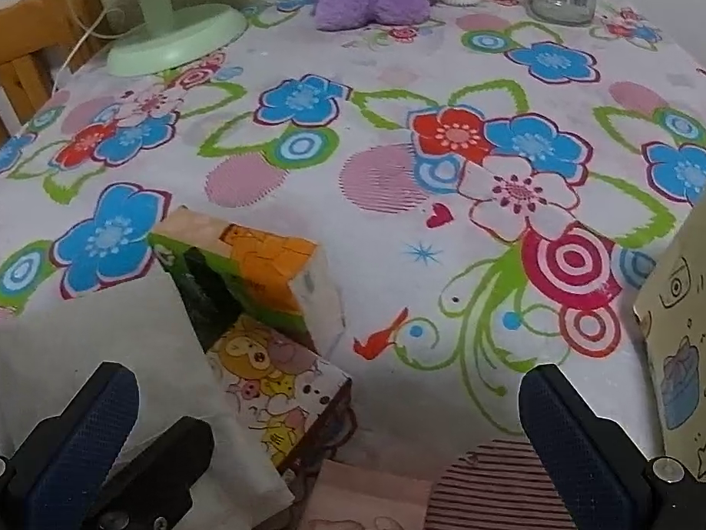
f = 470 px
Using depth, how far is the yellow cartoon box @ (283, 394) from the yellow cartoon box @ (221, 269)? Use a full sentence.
The estimated distance from the yellow cartoon box @ (221, 269) to the yellow cartoon box @ (283, 394) is 0.050 m.
